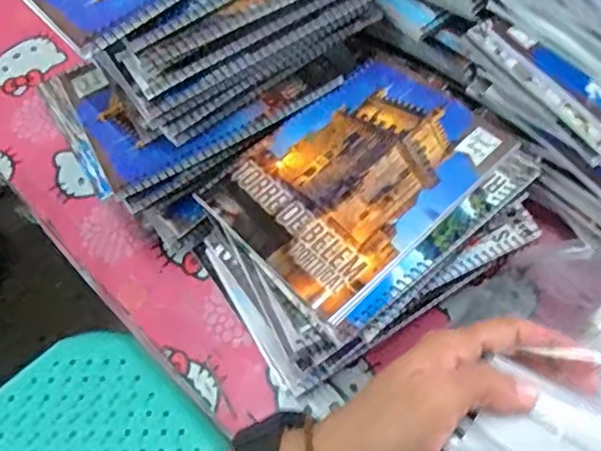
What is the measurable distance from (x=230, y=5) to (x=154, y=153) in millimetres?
130

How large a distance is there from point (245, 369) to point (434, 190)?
21.3cm

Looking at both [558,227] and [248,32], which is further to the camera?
[558,227]

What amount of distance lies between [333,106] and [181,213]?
0.15m

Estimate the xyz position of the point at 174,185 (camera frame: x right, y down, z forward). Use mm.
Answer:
(-96, -32, 495)

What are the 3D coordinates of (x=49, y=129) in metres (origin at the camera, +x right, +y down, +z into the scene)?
(-0.254, -0.098, 0.659)

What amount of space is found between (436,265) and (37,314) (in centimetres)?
130.1

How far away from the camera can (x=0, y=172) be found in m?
0.66

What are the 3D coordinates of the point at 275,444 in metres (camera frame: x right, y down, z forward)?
(-0.011, 0.101, 0.303)

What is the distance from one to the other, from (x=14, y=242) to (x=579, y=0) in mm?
1358

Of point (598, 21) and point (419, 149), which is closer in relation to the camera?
point (598, 21)

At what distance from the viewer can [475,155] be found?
1.496 feet

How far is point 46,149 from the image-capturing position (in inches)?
25.75

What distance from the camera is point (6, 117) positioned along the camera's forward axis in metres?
0.69

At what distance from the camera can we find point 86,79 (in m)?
0.54

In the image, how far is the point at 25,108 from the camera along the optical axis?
0.69 m

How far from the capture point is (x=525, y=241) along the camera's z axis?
1.477 feet

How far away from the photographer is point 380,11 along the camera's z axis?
512 mm

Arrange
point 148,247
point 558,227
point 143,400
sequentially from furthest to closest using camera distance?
point 143,400 > point 148,247 > point 558,227

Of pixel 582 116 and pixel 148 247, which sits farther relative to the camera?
pixel 148 247

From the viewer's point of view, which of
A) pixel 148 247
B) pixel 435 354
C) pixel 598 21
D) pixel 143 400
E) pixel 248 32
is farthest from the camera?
pixel 143 400

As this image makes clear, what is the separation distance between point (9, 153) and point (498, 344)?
0.55m

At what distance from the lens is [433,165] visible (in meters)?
0.46
